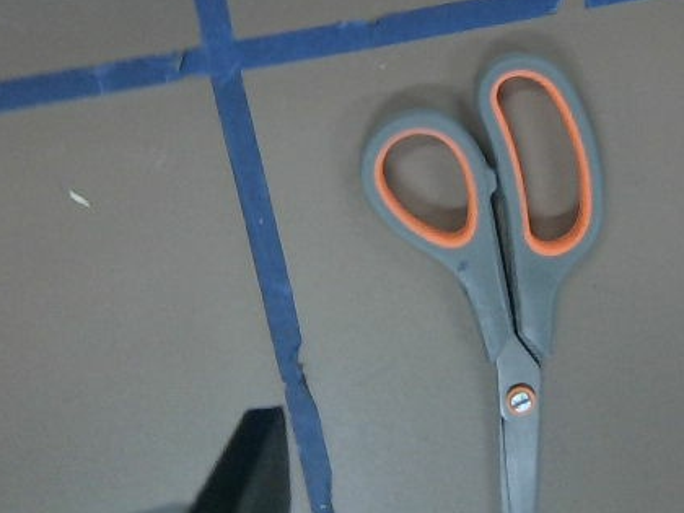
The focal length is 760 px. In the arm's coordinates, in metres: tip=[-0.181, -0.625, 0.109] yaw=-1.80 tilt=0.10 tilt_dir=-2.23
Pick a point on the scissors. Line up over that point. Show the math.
Scissors: pixel (494, 245)
Where the gripper would land: (465, 275)
Offset right in the picture ≈ 0.010 m
Offset up in the picture ≈ 0.011 m
Picture right, in the arm's axes = (cos(yaw), sin(yaw)) = (cos(-1.80), sin(-1.80)) = (-0.227, -0.974)
Picture up, in the arm's axes = (-sin(yaw), cos(yaw)) = (0.974, -0.227)
Move = offset right · picture right + offset up · picture up = 0.010 · (-0.227, -0.974) + 0.011 · (0.974, -0.227) = (0.008, -0.012) m
Goal = tip + move = (-0.181, -0.625) + (0.008, -0.012) = (-0.173, -0.637) m
Distance to move = √(0.008² + (-0.012)²) = 0.014 m
Lined up before moving (within 0.02 m)? 0.014 < 0.02, so yes
